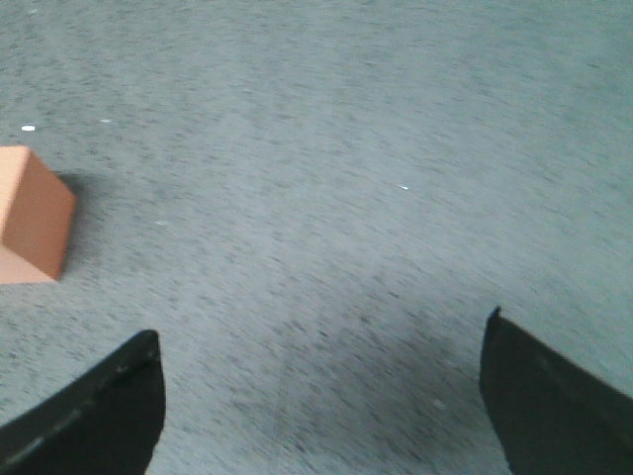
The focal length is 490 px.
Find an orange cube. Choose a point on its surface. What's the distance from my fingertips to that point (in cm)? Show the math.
Where the fingertips would meet: pixel (325, 359), depth ≈ 11.7 cm
Orange cube: pixel (36, 200), depth ≈ 27.6 cm
Forward = object depth - fingertip depth = 27.6 - 11.7 = 15.9 cm
Right of the fingertips ≈ -15.8 cm
Down from the fingertips ≈ -4.6 cm
Distance = √(forward² + right² + down²) = √(15.9² + (-15.8)² + (-4.6)²) = 22.9 cm
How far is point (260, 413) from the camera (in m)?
0.272
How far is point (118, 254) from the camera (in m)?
0.309
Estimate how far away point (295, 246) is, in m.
0.315
